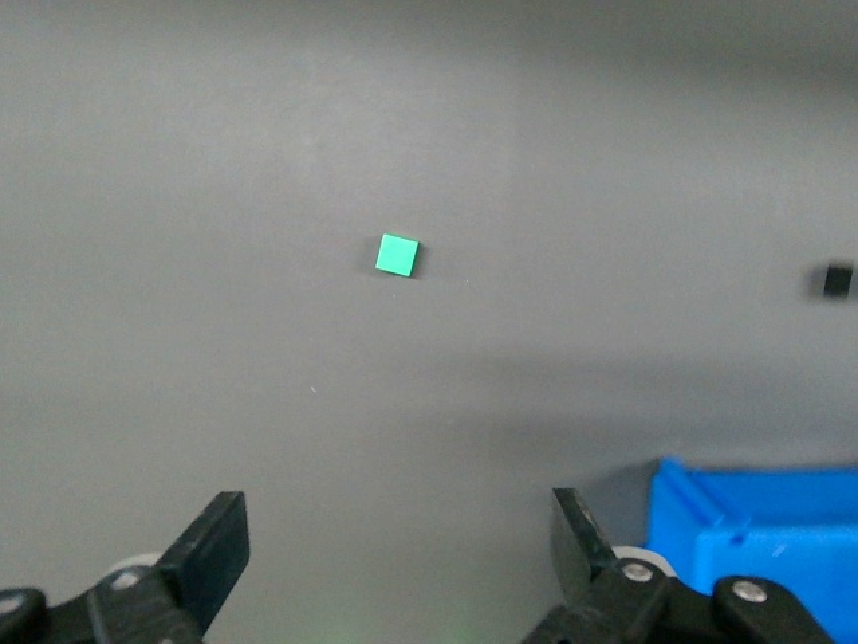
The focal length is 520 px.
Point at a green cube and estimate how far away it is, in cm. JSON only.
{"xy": [397, 254], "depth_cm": 52.3}
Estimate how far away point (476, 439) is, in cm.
59.4
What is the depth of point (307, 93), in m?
0.521
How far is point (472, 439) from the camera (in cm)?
59.4
